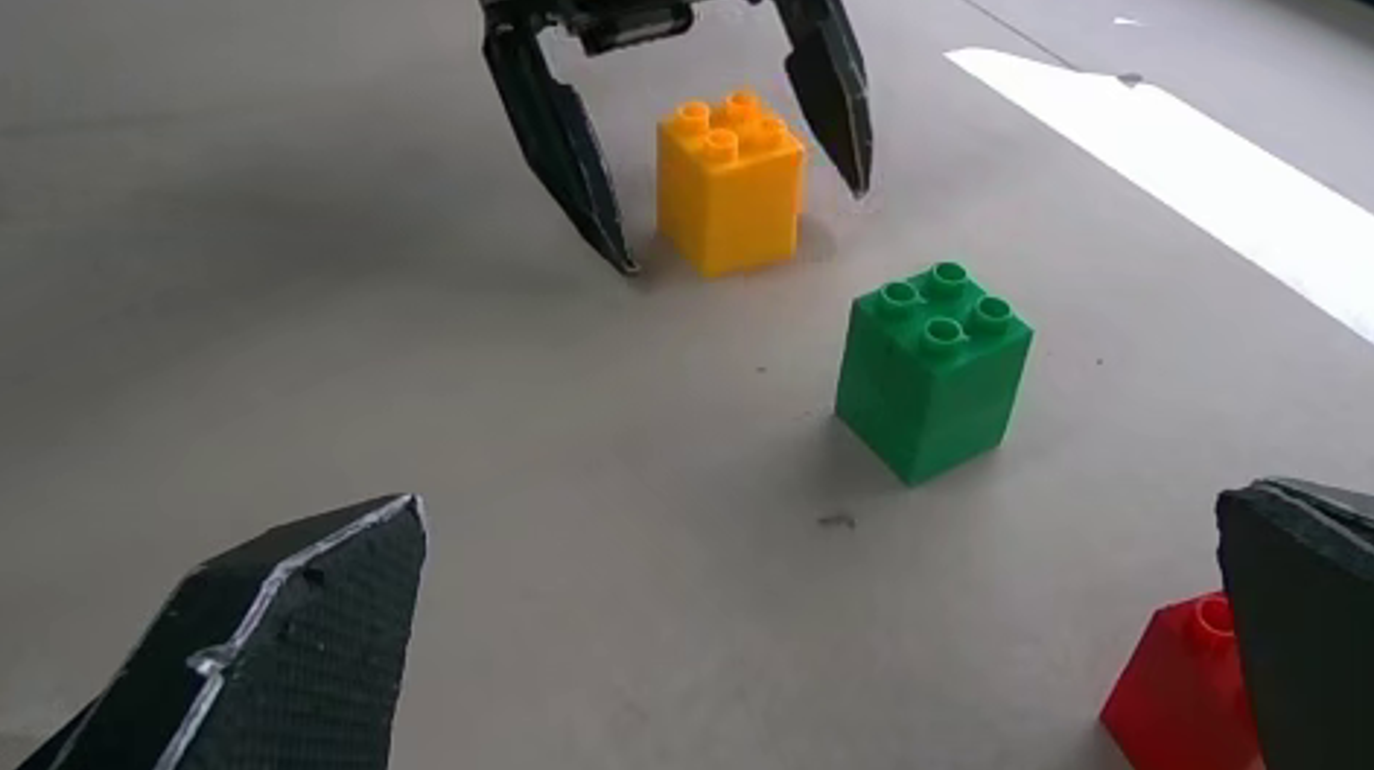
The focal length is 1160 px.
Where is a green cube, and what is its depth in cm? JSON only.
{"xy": [934, 354], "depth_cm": 25.8}
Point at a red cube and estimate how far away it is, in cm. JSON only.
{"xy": [1182, 721], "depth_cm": 21.0}
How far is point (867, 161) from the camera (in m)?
0.352
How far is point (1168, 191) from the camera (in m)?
0.381
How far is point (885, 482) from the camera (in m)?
0.278
